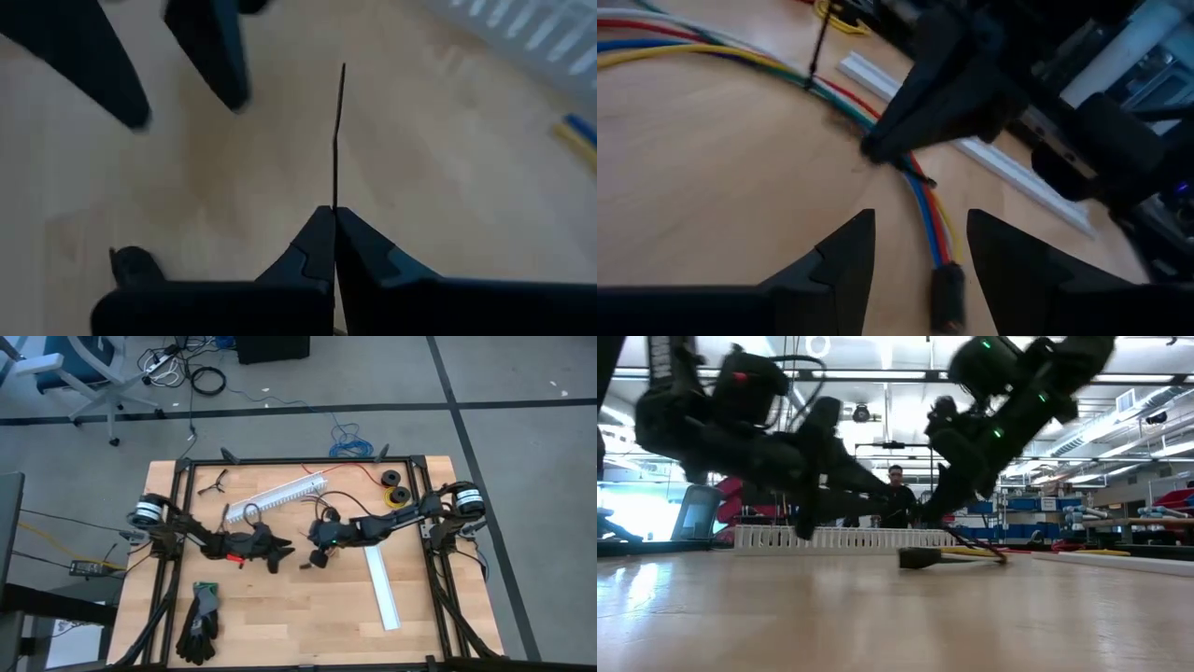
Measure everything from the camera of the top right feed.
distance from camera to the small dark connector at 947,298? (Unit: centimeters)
17.5 cm
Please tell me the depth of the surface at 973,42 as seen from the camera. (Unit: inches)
6.2 in
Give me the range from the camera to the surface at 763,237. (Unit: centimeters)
15.4 cm
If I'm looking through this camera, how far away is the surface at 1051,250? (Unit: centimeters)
7.3 cm
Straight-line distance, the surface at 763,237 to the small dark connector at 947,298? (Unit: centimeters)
10.7 cm
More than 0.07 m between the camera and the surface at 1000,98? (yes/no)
Yes
